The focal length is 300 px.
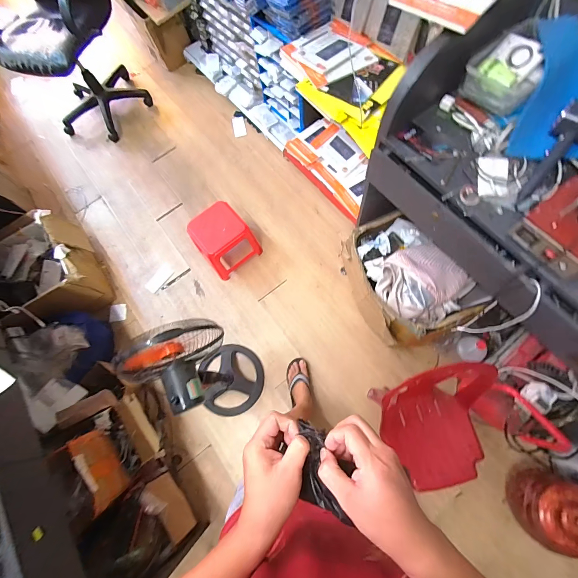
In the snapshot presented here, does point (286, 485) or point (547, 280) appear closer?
point (286, 485)

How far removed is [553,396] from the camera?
921mm

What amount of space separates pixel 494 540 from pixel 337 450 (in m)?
1.256

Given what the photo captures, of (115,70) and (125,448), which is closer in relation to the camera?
(125,448)

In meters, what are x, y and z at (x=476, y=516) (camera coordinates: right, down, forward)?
(0.726, 0.879, 1.156)

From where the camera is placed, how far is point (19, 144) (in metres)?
1.911

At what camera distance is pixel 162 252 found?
5.464 ft

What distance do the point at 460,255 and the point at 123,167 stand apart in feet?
6.210

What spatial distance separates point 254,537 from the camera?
333 millimetres

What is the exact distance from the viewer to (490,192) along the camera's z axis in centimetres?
74.4

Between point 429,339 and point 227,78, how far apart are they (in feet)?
6.218

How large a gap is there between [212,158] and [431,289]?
1.465 m

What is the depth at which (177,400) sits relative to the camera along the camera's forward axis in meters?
0.906

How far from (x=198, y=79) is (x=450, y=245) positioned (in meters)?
2.055

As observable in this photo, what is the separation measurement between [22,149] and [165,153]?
911 mm

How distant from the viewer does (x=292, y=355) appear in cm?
144.0

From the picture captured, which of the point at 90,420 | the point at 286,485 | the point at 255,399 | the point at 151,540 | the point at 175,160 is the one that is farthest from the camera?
the point at 175,160

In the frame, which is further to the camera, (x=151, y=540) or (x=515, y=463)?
(x=515, y=463)

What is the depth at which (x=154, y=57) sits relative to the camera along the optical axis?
2.066 m

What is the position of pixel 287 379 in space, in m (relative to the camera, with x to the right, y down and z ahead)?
(-0.006, 0.419, 1.376)

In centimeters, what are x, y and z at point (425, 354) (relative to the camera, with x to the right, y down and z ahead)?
(61.0, 29.5, 133.9)

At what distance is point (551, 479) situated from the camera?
40.57 inches

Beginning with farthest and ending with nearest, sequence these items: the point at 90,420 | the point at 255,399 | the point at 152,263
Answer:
1. the point at 152,263
2. the point at 255,399
3. the point at 90,420
